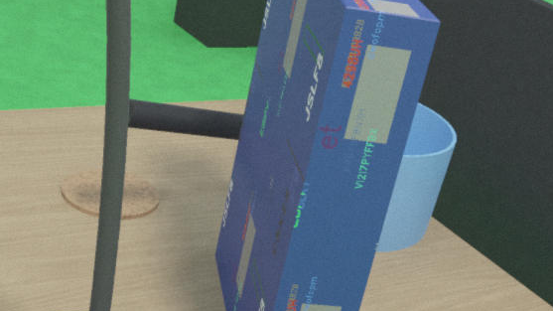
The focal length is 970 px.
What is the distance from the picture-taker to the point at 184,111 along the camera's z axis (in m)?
0.756

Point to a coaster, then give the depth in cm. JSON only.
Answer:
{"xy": [87, 194], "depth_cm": 83.8}

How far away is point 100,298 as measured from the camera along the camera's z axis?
555 mm

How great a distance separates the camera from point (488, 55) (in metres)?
0.990

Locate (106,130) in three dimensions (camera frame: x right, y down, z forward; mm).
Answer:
(-89, -13, 508)

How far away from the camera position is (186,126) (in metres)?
0.758

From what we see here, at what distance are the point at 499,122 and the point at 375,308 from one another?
0.300 meters

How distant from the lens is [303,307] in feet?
1.928

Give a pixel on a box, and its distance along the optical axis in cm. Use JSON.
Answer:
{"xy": [317, 160], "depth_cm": 54.6}

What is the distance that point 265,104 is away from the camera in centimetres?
67.3

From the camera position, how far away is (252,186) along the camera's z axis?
68.3cm

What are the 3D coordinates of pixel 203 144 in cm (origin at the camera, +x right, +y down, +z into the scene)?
(-7.5, -1.1, 99.1)

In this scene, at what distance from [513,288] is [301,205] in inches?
14.19

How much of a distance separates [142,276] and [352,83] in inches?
11.48

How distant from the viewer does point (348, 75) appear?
526mm
